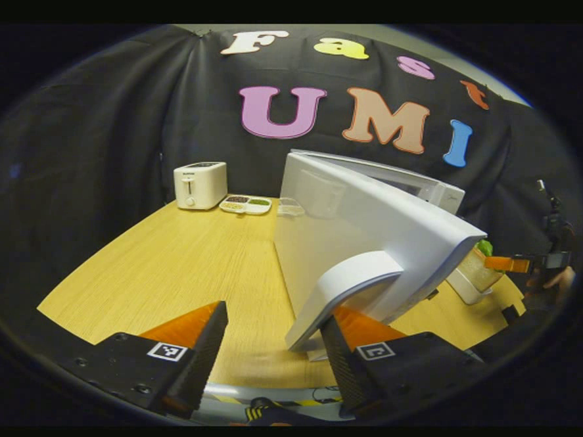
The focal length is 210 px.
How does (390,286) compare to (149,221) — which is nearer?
(390,286)

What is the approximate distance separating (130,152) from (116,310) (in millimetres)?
646

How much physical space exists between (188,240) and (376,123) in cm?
74.7

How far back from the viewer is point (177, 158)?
0.71m

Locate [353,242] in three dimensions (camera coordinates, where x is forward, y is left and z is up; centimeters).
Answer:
(14.4, -4.5, -1.9)

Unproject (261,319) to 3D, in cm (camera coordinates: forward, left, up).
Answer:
(24.1, 3.7, -14.7)

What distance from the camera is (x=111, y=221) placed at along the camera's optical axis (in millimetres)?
549

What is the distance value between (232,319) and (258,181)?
61.3 cm

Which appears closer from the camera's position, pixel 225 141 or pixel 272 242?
pixel 272 242

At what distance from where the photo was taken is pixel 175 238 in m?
0.41

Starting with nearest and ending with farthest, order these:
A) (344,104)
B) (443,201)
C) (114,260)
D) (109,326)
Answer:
1. (109,326)
2. (114,260)
3. (443,201)
4. (344,104)

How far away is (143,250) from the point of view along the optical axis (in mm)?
341

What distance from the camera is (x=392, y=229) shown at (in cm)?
10.7

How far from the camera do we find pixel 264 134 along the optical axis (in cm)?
68.6

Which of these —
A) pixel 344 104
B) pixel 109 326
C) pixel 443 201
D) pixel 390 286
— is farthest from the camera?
pixel 344 104

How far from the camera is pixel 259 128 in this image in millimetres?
676

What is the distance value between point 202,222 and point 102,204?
1.361ft

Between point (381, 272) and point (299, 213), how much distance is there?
0.607 ft

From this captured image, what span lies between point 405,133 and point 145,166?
100.8cm

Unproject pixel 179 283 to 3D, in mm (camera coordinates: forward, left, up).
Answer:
(277, 172, -114)

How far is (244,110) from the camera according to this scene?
2.109 feet

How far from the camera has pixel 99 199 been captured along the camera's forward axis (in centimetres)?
47.9
